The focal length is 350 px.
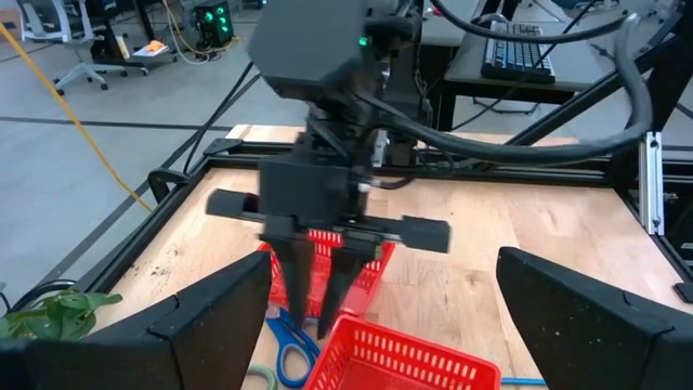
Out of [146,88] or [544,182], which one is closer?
[544,182]

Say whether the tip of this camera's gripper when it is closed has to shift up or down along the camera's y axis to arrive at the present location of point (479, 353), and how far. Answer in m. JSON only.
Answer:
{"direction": "down", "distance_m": 0.145}

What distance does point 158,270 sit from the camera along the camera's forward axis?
478mm

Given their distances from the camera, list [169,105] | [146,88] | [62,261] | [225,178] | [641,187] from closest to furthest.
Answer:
[641,187], [225,178], [62,261], [169,105], [146,88]

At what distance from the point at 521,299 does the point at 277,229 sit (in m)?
0.176

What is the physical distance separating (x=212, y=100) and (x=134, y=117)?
64.5cm

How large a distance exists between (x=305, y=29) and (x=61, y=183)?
2664mm

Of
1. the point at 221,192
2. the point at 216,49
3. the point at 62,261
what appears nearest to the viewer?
the point at 221,192

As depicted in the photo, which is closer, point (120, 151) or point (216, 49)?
point (120, 151)

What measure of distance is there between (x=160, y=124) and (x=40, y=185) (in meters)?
0.909

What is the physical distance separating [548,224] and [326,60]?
472 millimetres

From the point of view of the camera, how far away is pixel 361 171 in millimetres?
241

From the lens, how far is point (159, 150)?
8.072 feet

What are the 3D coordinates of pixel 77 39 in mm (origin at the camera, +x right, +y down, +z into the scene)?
(-2585, -1511, 3293)

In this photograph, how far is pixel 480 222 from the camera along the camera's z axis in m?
0.529

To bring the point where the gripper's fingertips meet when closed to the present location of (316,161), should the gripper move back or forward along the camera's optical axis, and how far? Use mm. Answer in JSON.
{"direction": "forward", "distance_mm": 107}

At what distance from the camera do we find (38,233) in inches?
71.27

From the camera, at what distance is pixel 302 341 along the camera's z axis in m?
0.384

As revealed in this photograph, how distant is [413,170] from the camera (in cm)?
62.5

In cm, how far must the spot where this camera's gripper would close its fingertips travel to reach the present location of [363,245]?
12.8

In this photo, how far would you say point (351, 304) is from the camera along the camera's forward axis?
0.418 m

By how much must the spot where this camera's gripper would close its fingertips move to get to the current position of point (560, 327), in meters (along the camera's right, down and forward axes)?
(0.037, 0.010, -0.031)

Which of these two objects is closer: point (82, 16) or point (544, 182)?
point (544, 182)

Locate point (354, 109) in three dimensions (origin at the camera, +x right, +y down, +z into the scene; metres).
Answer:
(0.003, -0.058, 0.230)

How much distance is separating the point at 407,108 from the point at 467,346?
14.05 inches

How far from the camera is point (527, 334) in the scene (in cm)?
9.0

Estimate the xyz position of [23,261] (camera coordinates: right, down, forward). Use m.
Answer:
(-1.560, 0.302, 1.659)
